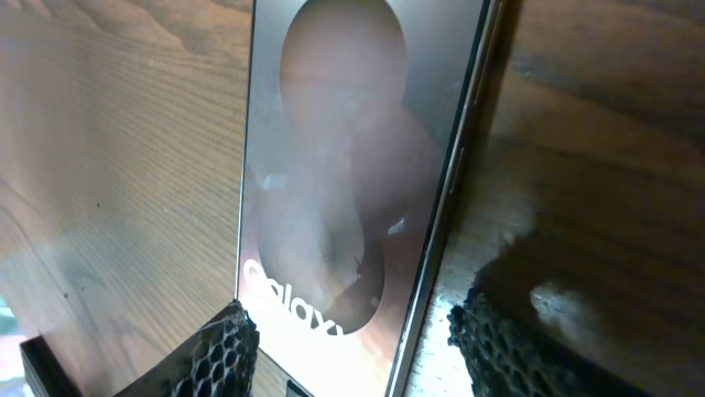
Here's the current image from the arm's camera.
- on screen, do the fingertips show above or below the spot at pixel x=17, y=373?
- above
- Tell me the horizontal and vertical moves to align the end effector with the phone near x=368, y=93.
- 0.5 cm to the right, then 5.7 cm up
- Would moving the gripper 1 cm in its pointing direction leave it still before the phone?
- yes
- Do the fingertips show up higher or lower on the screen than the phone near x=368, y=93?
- lower
